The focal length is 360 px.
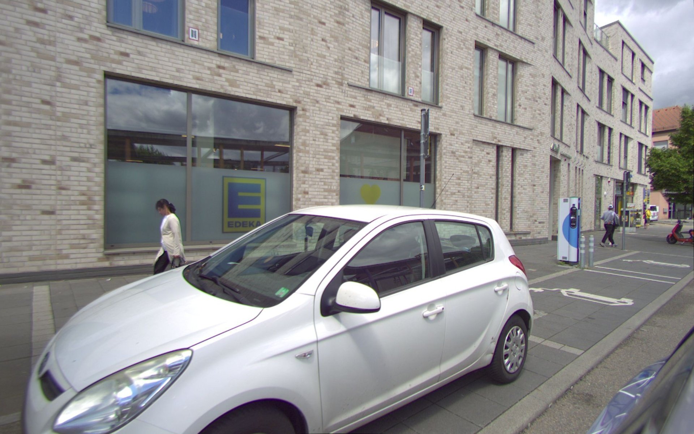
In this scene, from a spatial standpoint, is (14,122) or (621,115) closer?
(14,122)

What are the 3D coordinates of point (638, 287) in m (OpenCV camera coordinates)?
(5.86, 1.41, 7.09)

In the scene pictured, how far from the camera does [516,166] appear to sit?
14231 millimetres

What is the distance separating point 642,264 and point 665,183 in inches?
431

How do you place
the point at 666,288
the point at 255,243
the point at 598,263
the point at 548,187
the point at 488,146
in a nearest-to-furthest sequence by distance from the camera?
the point at 255,243 < the point at 666,288 < the point at 598,263 < the point at 488,146 < the point at 548,187

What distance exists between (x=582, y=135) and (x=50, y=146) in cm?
2366

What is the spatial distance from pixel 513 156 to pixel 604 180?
14906mm

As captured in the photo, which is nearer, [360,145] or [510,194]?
[360,145]

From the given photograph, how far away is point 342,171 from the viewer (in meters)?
10.2

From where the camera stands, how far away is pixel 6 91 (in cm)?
585

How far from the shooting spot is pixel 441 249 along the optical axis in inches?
140

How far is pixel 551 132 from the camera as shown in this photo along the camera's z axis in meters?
15.4

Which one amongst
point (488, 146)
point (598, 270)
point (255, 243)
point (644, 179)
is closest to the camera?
point (255, 243)

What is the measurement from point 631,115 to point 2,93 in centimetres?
3601

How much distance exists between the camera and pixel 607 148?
24.6m

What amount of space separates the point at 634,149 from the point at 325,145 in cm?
3063

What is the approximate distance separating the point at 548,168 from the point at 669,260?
5.50m

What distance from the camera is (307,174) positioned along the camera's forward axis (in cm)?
898

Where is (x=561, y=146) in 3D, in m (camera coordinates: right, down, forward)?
(10.21, -2.96, 16.70)

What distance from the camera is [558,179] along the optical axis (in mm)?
17249

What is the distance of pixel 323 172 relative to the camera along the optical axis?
9.23m

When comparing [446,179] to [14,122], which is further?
[446,179]

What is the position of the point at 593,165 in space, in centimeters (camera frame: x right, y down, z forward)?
(1568, -282, 2239)
